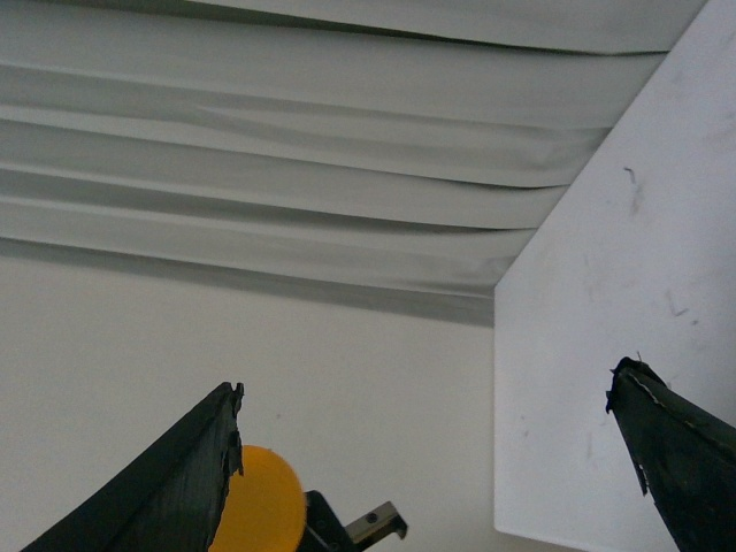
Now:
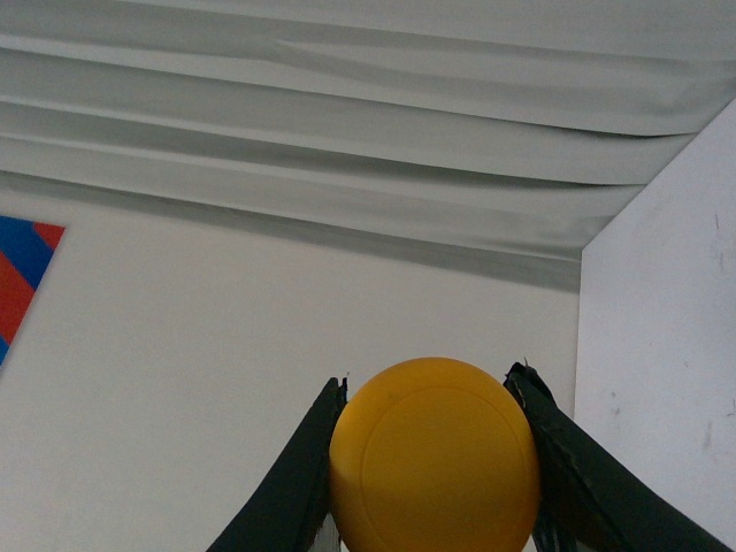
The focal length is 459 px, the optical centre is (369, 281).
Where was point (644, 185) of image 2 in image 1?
[536, 229]
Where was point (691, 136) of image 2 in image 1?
[565, 187]
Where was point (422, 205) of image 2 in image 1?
[345, 250]
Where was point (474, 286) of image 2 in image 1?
[398, 325]
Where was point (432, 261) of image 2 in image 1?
[359, 302]
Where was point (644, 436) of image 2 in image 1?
[548, 453]
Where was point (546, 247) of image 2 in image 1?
[463, 286]
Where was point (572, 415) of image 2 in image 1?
[493, 441]
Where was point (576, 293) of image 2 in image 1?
[492, 327]
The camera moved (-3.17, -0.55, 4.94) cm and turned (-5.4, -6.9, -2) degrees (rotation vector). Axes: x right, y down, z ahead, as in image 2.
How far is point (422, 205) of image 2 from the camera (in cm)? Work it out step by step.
Same point in image 1: (345, 250)
Lens distortion: small
Corrected for the turn = (345, 250) rotated by (5.4, 6.9, 2) degrees = (402, 206)
Shift in x = 402 − 422 = -20 px
Pixels from centre = 402 − 369 = 33 px
Depth = (focal length × move right − pixels from centre × move ahead) / shift = (459 × (-3.17) − 33 × 4.94) / (-20) = (-1455.03 − 163.02) / (-20) = -1618.05 / (-20) = 80.9 cm
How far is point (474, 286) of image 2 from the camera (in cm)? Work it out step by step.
Same point in image 1: (398, 325)
Lens distortion: small
Corrected for the turn = (398, 325) rotated by (5.4, 6.9, 2) degrees = (453, 284)
Shift in x = 453 − 474 = -21 px
Pixels from centre = 453 − 369 = 84 px
Depth = (focal length × move right − pixels from centre × move ahead) / shift = (459 × (-3.17) − 84 × 4.94) / (-21) = (-1455.03 − 414.96) / (-21) = -1869.99 / (-21) = 89.0 cm
